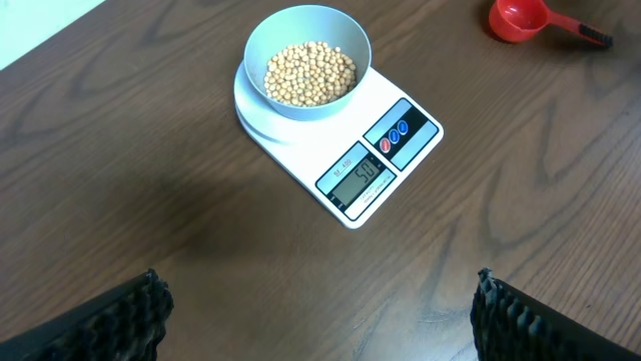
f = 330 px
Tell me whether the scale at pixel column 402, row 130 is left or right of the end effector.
The answer is right.

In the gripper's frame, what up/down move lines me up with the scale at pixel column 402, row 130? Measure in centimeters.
You'd move 3.3 centimeters down.

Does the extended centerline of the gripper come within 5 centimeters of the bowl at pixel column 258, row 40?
No.

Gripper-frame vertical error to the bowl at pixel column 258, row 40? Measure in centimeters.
Move 5.6 centimeters up.

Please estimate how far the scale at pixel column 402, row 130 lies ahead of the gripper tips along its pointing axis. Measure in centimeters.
Still 26.7 centimeters.

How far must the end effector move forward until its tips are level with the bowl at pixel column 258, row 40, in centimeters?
28.1 centimeters or so.

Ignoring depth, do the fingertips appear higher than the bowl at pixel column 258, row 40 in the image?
No.

